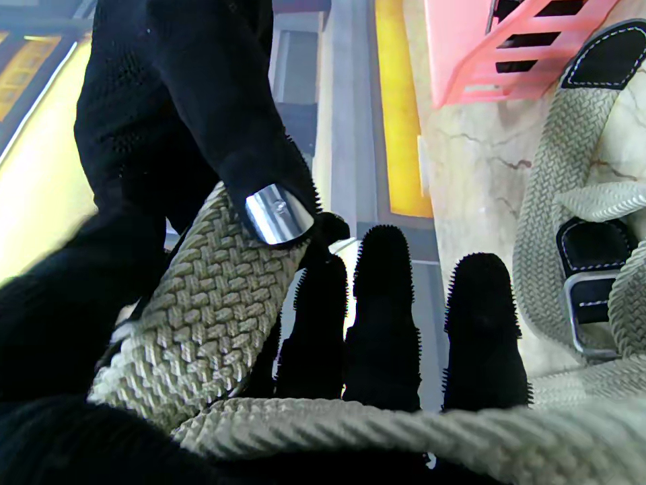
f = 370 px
Query: Which is further off, the spot at (418,193) or the spot at (533,300)?
Result: the spot at (418,193)
Query: Report the depth value at the spot at (34,149). In centimeters, please. No need to be exact. Don't use digits.
Result: fifty-two centimetres
Query: The spot at (599,46) is further than the spot at (229,312) by how much? In centimeters, please. No need to be exact. Don't use digits.
Result: ten centimetres
Query: How far apart are the spot at (229,312) and the spot at (599,46) in real space, point to point? In centimeters, please. No need to be exact. Don't use digits.
Result: twenty-three centimetres
Query: Depth reading at the spot at (591,21)? In centimeters, please. No need to be exact. Don't use digits.
Result: twenty-three centimetres
Query: Say whether the spot at (498,205) is located less than 70 centimetres from the camera that shot this. (yes/no)
Result: yes
